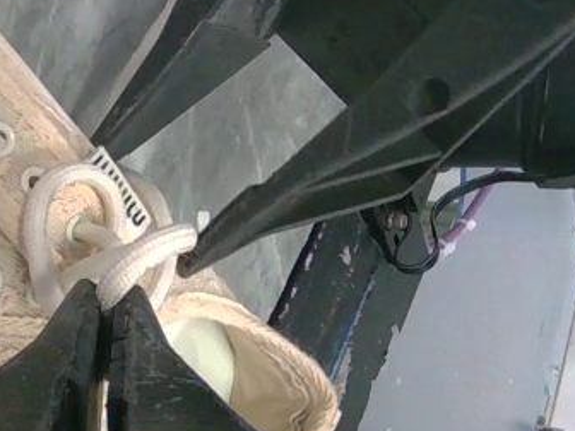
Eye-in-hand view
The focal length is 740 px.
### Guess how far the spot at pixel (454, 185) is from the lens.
53.3 centimetres.

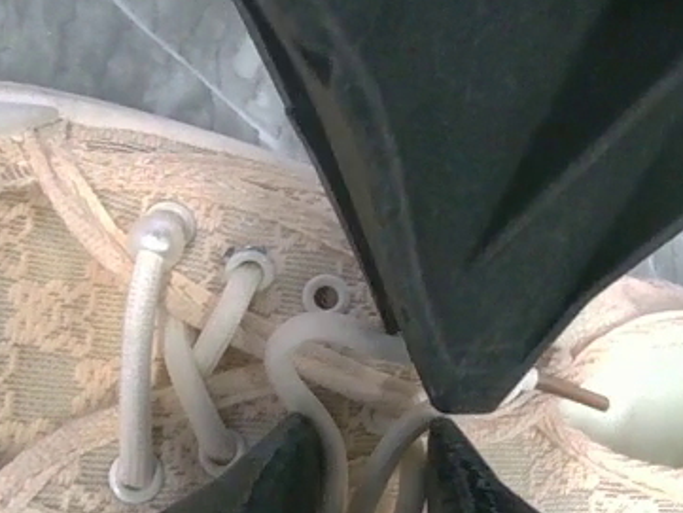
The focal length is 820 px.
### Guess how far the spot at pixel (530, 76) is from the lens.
8.8 centimetres.

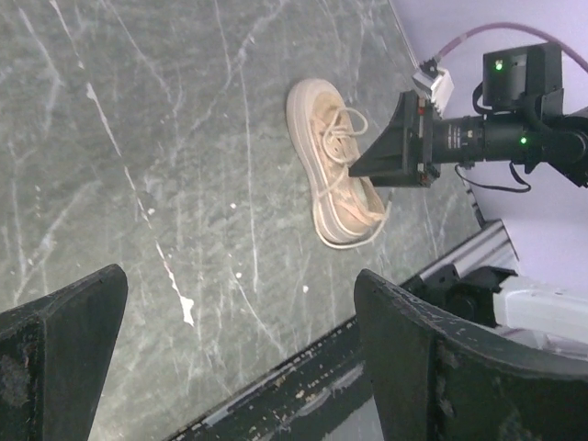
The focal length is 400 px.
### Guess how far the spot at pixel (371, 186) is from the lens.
60.0 centimetres.

